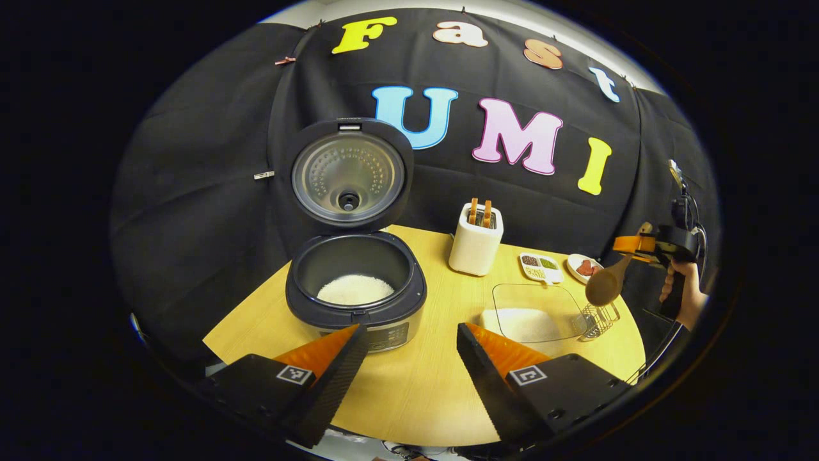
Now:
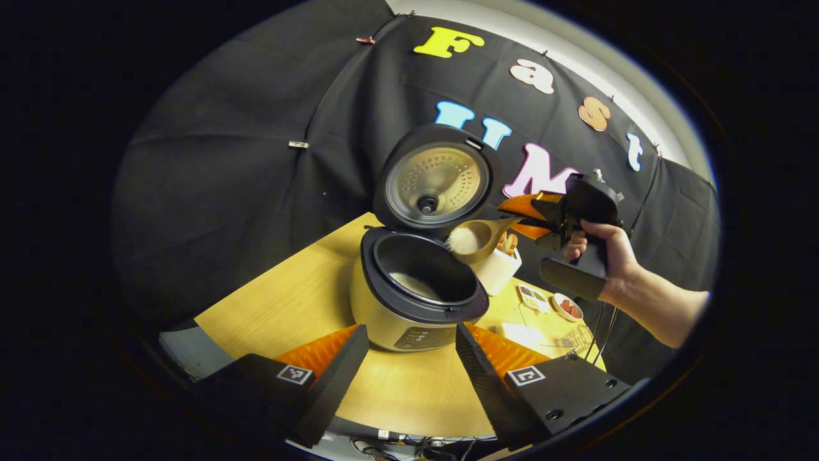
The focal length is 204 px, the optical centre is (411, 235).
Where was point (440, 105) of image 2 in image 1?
[375, 93]
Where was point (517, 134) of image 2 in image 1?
[465, 94]
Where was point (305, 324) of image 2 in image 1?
[274, 334]
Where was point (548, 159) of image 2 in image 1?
[511, 110]
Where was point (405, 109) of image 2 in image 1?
[344, 109]
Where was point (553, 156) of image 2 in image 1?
[516, 105]
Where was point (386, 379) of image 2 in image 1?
hidden
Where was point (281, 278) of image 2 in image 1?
[259, 298]
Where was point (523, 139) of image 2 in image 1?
[474, 97]
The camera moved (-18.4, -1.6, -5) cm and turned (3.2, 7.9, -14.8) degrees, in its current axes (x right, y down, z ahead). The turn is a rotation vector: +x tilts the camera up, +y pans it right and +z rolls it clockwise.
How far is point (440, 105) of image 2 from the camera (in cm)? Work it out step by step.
Match in image 1: (375, 93)
Lens distortion: too large to triangulate
Estimated depth ≈ 67.2 cm
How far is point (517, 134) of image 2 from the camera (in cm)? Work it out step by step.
Match in image 1: (465, 94)
Lens distortion: too large to triangulate
Estimated depth ≈ 66.7 cm
